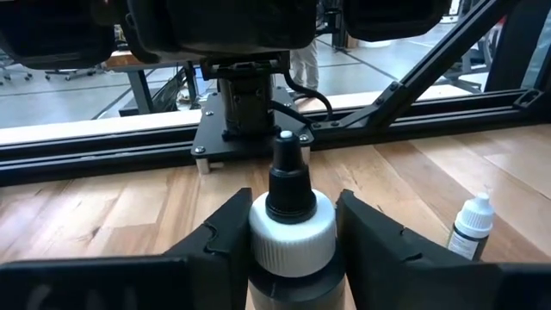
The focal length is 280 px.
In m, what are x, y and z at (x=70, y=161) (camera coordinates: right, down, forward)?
(-0.219, 0.004, 0.292)

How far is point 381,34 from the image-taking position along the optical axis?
0.405 feet

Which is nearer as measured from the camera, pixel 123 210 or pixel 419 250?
pixel 419 250

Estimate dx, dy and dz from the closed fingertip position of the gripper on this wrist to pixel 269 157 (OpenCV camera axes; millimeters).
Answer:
(-20, -20, 199)

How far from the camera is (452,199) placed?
0.755 ft

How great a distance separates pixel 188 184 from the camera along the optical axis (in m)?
0.27

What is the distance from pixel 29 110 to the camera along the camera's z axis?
2635 millimetres

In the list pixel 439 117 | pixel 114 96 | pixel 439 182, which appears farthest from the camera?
pixel 114 96

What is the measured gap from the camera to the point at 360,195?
0.792 ft

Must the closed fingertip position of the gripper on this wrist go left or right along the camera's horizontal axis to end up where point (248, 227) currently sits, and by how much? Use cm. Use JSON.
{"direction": "left", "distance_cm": 1.9}

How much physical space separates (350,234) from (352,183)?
17.8 cm

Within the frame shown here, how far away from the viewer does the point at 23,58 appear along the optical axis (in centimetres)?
11.7

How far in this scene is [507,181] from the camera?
0.25 m

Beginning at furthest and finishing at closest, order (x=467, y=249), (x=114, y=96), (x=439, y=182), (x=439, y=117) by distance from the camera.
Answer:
(x=114, y=96)
(x=439, y=117)
(x=439, y=182)
(x=467, y=249)

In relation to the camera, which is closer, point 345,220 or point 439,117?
point 345,220

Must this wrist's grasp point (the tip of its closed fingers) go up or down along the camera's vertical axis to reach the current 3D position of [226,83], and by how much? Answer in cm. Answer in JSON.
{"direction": "up", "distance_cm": 9.4}

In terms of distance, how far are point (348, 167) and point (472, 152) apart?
134 millimetres

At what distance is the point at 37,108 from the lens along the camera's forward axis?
267.7cm

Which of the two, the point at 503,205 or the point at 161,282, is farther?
the point at 503,205

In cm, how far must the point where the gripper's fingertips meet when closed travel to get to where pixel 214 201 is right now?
15.5

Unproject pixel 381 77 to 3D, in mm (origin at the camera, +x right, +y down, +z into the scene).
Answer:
(1082, -828, 2884)

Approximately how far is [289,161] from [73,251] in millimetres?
210

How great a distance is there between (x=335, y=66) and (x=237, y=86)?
11.379ft

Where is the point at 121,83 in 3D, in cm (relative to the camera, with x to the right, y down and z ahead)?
(-191.7, -91.8, 340.5)

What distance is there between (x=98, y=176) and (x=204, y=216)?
14.9 cm

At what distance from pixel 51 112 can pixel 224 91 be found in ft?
10.04

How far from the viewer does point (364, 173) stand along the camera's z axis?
0.892 ft
